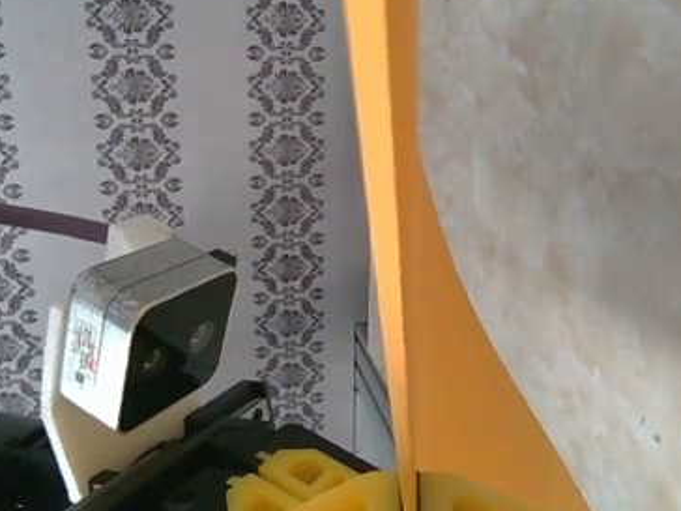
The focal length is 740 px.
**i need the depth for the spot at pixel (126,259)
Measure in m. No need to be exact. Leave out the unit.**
0.21

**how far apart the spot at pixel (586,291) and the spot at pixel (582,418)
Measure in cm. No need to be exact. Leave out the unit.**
6

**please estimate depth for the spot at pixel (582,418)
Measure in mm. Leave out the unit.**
321

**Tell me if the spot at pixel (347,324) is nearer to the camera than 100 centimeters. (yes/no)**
yes

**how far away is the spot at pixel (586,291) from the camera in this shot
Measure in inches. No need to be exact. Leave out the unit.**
12

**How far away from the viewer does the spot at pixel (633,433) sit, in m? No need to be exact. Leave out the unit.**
0.28

